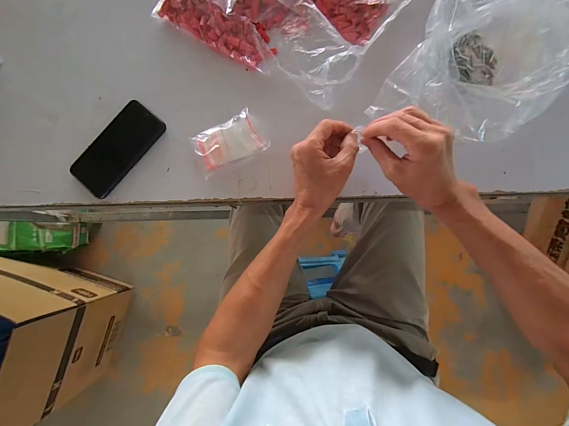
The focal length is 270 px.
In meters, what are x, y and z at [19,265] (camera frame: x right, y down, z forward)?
(-1.100, 0.216, 1.076)

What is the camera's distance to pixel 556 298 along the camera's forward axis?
289mm

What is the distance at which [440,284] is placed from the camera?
114.7 centimetres

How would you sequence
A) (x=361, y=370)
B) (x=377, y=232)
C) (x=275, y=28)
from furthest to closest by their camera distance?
(x=377, y=232)
(x=275, y=28)
(x=361, y=370)

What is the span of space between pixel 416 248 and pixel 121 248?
1.253 meters

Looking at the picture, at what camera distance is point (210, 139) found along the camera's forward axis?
1.343 feet

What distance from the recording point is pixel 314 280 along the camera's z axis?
0.719 m

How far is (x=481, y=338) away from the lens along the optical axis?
41.05 inches

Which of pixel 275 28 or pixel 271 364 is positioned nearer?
pixel 271 364

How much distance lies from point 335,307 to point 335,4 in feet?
1.662

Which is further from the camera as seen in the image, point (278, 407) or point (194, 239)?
point (194, 239)

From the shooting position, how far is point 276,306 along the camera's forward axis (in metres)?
0.367

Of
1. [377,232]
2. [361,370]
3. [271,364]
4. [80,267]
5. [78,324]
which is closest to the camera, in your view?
[361,370]

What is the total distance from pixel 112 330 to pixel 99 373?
7.68 inches

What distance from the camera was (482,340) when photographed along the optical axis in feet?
3.414

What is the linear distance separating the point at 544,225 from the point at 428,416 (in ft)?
3.332

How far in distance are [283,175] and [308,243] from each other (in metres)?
0.780

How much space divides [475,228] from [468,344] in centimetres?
104.2

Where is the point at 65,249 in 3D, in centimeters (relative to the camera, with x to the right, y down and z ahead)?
(-96.2, 15.8, 113.8)

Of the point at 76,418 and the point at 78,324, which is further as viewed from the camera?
the point at 76,418

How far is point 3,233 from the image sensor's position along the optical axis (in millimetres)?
1120

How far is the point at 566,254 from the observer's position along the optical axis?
83.8 cm

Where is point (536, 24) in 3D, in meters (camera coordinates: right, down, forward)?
(0.343, -0.257, 0.366)
